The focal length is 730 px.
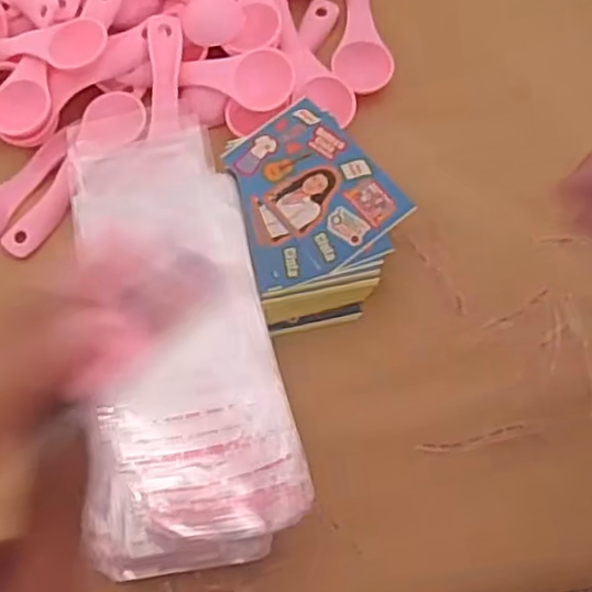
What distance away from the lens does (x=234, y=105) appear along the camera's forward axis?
0.418 meters

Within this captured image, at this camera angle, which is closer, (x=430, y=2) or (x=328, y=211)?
(x=328, y=211)

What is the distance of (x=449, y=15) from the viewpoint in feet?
1.510

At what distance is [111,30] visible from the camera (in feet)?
1.448

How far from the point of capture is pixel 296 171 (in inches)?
15.23

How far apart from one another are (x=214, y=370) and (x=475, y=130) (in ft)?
0.701

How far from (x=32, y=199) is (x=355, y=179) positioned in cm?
18.6

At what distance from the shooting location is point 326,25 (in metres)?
0.447

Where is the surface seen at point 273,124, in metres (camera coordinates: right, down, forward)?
(-0.012, -0.094, 0.398)

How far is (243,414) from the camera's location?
35.0 cm

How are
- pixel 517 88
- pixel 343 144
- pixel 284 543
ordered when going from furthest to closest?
pixel 517 88
pixel 343 144
pixel 284 543

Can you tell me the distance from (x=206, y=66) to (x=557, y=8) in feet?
0.744

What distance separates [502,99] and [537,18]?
2.54 inches

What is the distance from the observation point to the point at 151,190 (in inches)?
15.53

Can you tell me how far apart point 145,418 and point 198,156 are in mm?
143

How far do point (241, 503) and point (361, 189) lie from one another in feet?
0.549

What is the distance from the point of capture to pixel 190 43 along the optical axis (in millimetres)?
426

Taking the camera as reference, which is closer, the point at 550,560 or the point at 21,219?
the point at 550,560

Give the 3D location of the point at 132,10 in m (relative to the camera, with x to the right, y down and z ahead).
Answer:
(-0.100, -0.175, 0.440)

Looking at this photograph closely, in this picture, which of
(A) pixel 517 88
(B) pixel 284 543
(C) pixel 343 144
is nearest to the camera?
(B) pixel 284 543

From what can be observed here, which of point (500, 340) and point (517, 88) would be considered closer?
point (500, 340)

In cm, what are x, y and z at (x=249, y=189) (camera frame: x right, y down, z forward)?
(-2.5, -5.6, 38.6)

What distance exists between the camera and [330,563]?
350 millimetres
